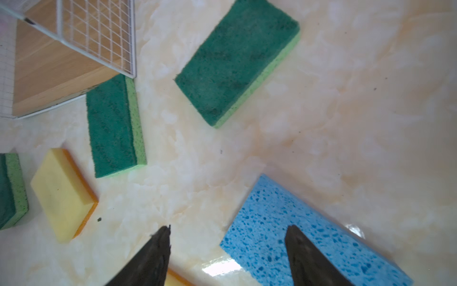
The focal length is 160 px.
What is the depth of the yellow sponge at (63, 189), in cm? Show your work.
Real span ≈ 12.0 cm
Edge pixels: (46, 154), (82, 228)
Span in the image = √((82 - 46)² + (228 - 154)²) = 82 px
Depth = focal length × real span / span in the image = 160 × 12.0 / 82 = 23.4 cm
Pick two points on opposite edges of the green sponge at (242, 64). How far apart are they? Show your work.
Real span ≈ 7.1 cm
Edge pixels: (208, 37), (263, 80)
Span in the image = √((263 - 208)² + (80 - 37)²) = 70 px
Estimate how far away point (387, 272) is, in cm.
11.5
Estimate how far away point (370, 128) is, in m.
0.134
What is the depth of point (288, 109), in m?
0.155
